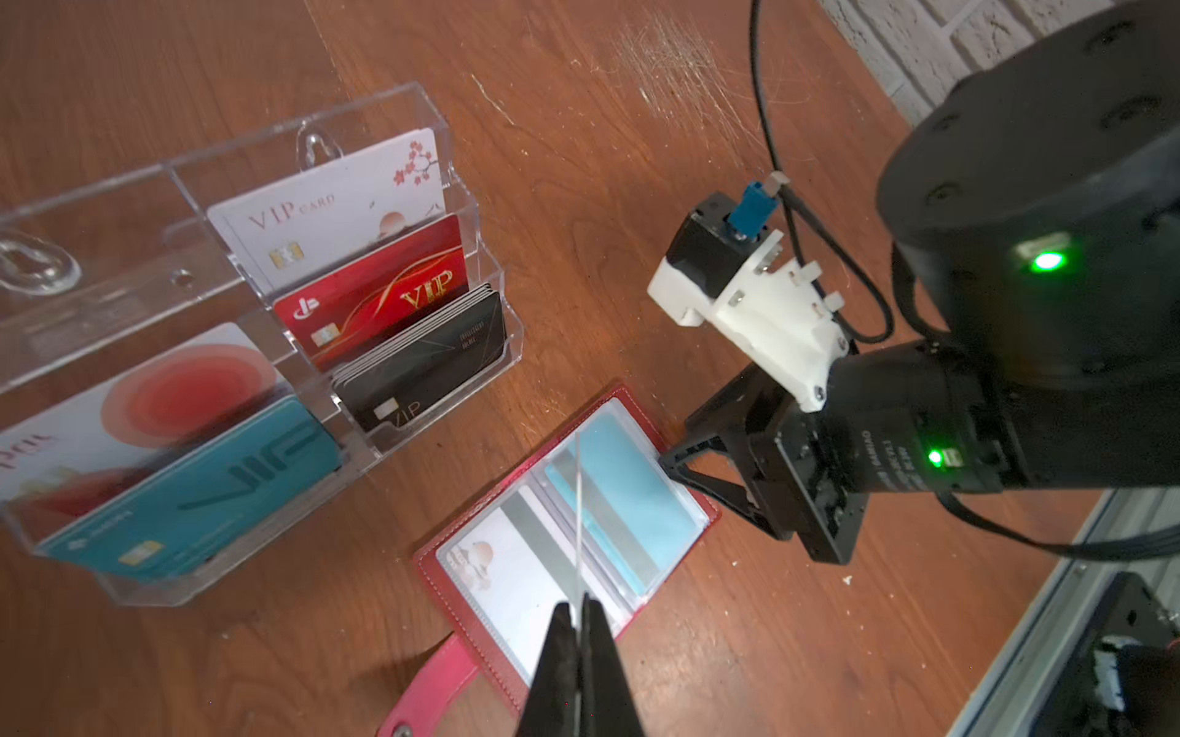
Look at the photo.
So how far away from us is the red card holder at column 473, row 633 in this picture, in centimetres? ~21 cm.
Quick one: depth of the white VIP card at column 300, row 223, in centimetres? ~17 cm.
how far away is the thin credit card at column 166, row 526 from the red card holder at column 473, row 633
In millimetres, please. ~135 mm.
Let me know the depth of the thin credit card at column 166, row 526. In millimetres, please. ~165 mm.
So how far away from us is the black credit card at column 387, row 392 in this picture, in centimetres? ~20 cm.
